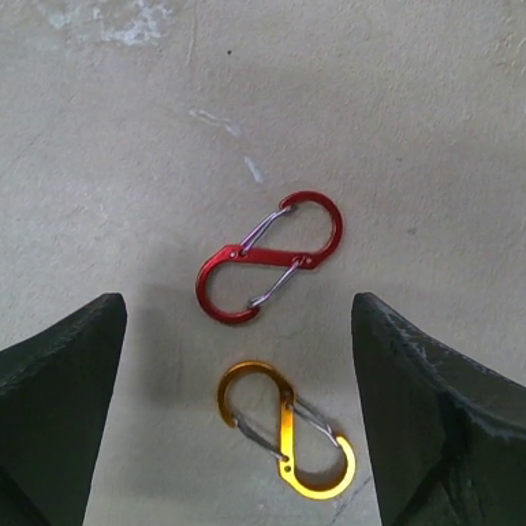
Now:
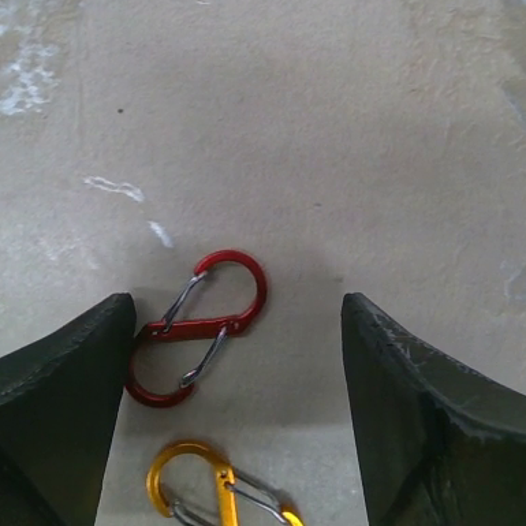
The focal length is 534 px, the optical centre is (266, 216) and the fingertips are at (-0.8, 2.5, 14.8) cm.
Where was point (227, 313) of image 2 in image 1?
[302, 249]
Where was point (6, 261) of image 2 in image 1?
[110, 177]
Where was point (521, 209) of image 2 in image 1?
out of view
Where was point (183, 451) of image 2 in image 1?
[250, 369]
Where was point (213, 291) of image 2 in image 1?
[293, 226]
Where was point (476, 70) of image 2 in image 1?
out of view
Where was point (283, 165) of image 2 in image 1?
[372, 119]
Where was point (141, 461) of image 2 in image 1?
[211, 372]
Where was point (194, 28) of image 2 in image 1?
out of view
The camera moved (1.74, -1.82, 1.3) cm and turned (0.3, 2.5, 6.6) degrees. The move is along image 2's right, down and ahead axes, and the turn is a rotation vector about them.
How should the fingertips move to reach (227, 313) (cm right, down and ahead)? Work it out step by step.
In image 1: (302, 249)
Lens distortion: small
Without the rotation = (302, 249) rotated by (-0.3, -2.5, -6.6) degrees = (282, 249)
Shift in y = 249 - 313 = -64 px
Pixels from centre = 249 - 216 = 33 px
Depth = (focal length * move down - pixels from centre * move ahead) / shift = (534 * (-1.82) - 33 * 1.3) / (-64) = (-971.88 - 42.9) / (-64) = -1014.78 / (-64) = 15.9 cm
Right of the camera = (x - centre x) * depth / focal length = (227 - 266) * 15.9 / 534 = -1.2 cm
Down from the camera = (y - centre y) * depth / focal length = (313 - 216) * 15.9 / 534 = 2.9 cm
Offset = (right, down, depth) - fingertips = (-1.2, 2.9, 15.9) - (-0.8, 2.5, 14.8) = (-0.4, 0.4, 1.1) cm
If I closed now, would that point be between the fingertips? maybe
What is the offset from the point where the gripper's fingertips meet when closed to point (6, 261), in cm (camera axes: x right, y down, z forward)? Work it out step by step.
In image 1: (110, 177)
Lens distortion: small
Without the rotation = (110, 177) rotated by (-0.3, -2.5, -6.6) degrees = (81, 199)
Shift in x = 81 - 6 = 75 px
Pixels from centre = 81 - 266 = -185 px
Depth = (focal length * move right - pixels from centre * move ahead) / shift = (534 * 1.74 - (-185) * 1.3) / 75 = (929.16 - (-240.5)) / 75 = 1169.66 / 75 = 15.6 cm
Right of the camera = (x - centre x) * depth / focal length = (6 - 266) * 15.6 / 534 = -7.6 cm
Down from the camera = (y - centre y) * depth / focal length = (261 - 216) * 15.6 / 534 = 1.3 cm
Offset = (right, down, depth) - fingertips = (-7.6, 1.3, 15.6) - (-0.8, 2.5, 14.8) = (-6.8, -1.2, 0.8) cm
If I closed now, would that point be between the fingertips? no
